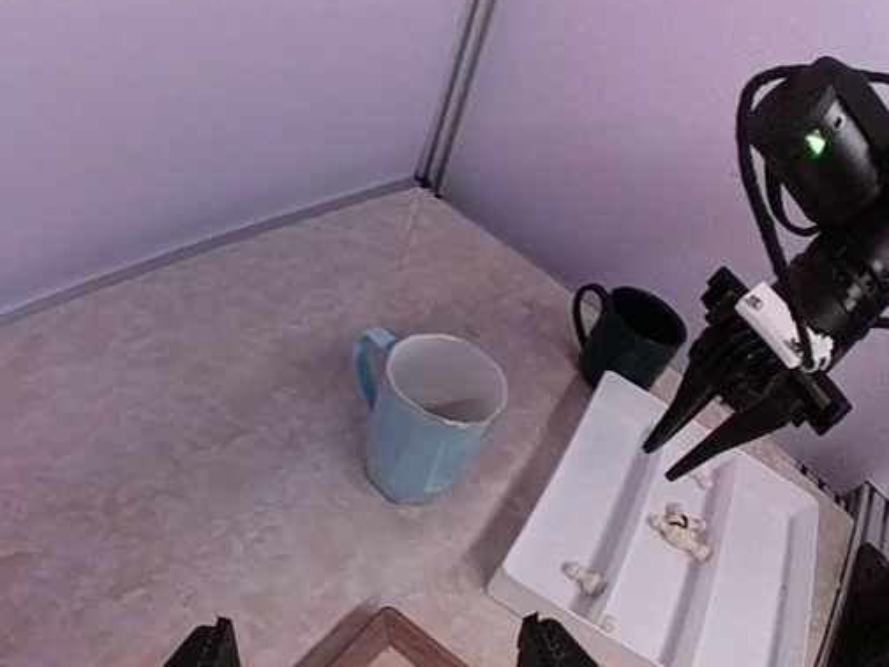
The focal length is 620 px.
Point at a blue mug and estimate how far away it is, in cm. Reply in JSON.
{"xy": [431, 434], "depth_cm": 38.3}
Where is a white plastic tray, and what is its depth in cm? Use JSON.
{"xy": [709, 634], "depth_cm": 40.7}
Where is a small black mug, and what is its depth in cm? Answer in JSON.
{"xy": [635, 337], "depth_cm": 54.1}
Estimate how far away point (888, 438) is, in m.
0.55
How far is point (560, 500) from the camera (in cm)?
48.3
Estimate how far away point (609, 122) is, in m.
0.69
